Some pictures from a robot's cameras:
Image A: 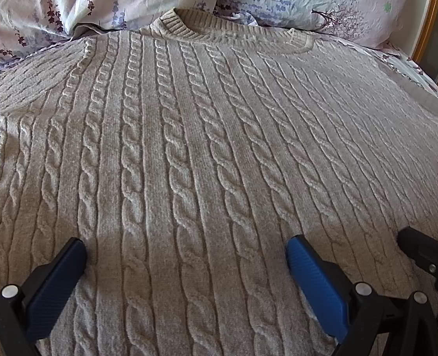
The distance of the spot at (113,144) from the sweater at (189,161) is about 2.1in.
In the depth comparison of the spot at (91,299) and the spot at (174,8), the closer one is the spot at (91,299).
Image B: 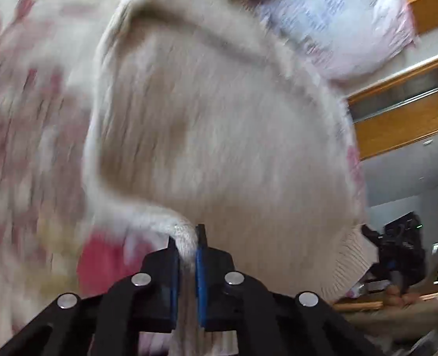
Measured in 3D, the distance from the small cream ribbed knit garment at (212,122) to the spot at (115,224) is 5.1in.
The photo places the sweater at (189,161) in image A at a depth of 6.0in.
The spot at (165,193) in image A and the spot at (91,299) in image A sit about 2.8in from each other.
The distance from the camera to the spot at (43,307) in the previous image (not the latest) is 2.4in.
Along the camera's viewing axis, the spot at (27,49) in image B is 4.3in out.
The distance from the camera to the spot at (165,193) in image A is 5.3in.
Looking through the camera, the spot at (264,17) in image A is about 12.7in away.
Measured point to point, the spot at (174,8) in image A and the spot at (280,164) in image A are 11.3in apart.
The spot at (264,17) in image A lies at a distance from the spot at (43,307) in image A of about 16.8in.
